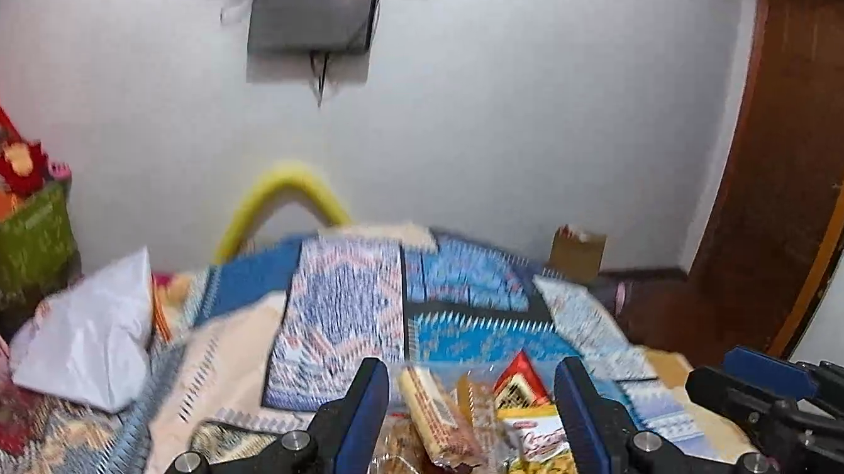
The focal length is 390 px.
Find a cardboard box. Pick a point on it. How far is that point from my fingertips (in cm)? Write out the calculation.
Where the fingertips would meet: pixel (472, 368), depth: about 13.1 cm
Cardboard box: pixel (575, 254), depth: about 140.5 cm
Forward = object depth - fingertip depth = 140.5 - 13.1 = 127.4 cm
Right of the fingertips: about 37.9 cm
Down from the fingertips: about -8.3 cm
Total distance = sqrt(forward^2 + right^2 + down^2) = sqrt(127.4^2 + 37.9^2 + (-8.3)^2) = 133.2 cm
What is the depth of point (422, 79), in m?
1.192
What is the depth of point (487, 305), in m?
0.566
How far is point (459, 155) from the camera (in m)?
1.375
